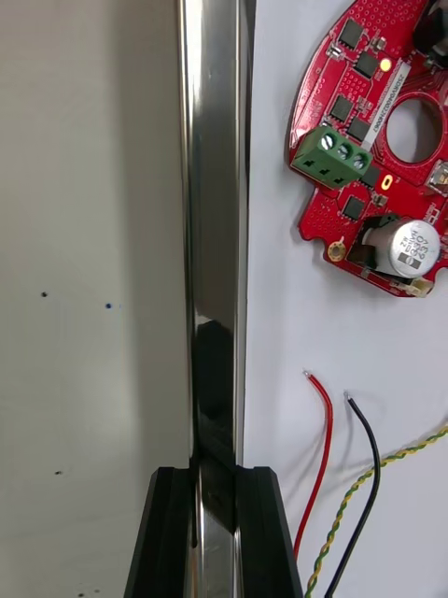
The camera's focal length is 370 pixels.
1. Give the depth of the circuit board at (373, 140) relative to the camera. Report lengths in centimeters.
approximately 12.4 cm
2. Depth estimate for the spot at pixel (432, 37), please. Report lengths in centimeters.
approximately 11.6 cm
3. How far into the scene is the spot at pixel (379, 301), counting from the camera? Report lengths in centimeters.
approximately 14.2 cm
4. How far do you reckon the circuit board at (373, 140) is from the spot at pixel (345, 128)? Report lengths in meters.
approximately 0.012 m
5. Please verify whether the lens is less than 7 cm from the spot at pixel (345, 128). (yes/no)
no
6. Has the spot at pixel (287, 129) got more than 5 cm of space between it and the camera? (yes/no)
yes
